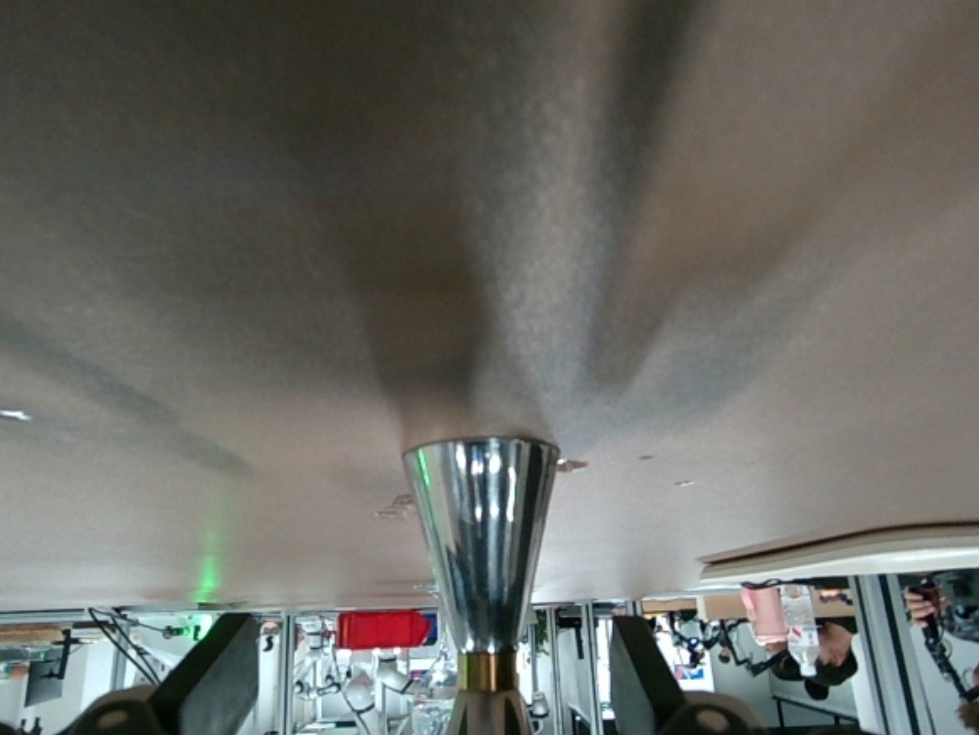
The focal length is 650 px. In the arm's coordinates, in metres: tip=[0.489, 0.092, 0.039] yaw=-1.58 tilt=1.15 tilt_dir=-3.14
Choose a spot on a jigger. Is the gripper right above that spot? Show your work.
Jigger: pixel (481, 540)
Going straight down, the gripper lands at: (424, 469)
Offset right in the image ≈ 0.015 m
Offset up in the image ≈ 0.019 m (measured in the arm's xy plane; from this camera angle, the point appears below the landing spot)
Image right, in the arm's axes = (cos(yaw), sin(yaw)) = (cos(-1.58), sin(-1.58)) = (-0.009, -1.000)
Image up, in the arm's axes = (-sin(yaw), cos(yaw)) = (1.000, -0.009)
Move = offset right × image right + offset up × image up = 0.015 × (-0.009, -1.000) + 0.019 × (1.000, -0.009) = (0.019, -0.015) m
Goal = tip + move = (0.489, 0.092) + (0.019, -0.015) = (0.508, 0.077) m
Length of the move = √(0.019² + (-0.015)²) = 0.024 m
Lined up (within 0.02 m)? 0.024 ≥ 0.02, so no
